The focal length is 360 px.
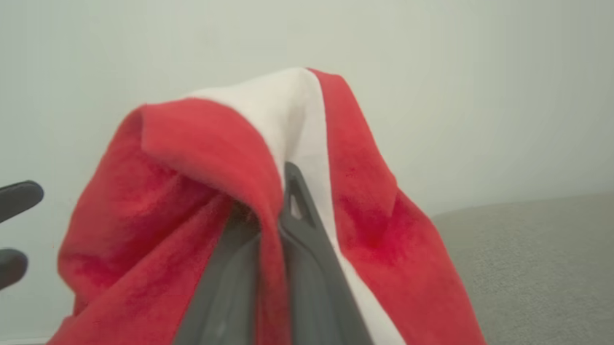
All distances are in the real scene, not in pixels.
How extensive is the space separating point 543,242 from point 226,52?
0.48 m

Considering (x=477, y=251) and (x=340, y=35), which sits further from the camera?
(x=340, y=35)

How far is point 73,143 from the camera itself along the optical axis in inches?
22.14

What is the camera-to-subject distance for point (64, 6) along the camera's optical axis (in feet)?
1.62

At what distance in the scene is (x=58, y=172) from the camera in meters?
0.58

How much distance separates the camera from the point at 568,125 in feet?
1.95

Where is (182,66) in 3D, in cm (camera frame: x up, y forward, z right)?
(16.2, 53.3, -19.0)

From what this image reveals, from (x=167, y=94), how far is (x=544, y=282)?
0.54m

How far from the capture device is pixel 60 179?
581 millimetres

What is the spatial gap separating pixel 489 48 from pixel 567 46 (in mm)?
120

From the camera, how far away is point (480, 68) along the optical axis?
0.56 m

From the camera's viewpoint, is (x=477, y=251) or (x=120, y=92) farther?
(x=120, y=92)

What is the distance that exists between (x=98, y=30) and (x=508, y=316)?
62.5 cm

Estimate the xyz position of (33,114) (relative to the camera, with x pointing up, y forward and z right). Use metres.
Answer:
(0.093, 0.542, -0.439)

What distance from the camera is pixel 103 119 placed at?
1.812 ft

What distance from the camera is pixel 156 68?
53.1 centimetres

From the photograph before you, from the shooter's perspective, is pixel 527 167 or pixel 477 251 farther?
pixel 527 167
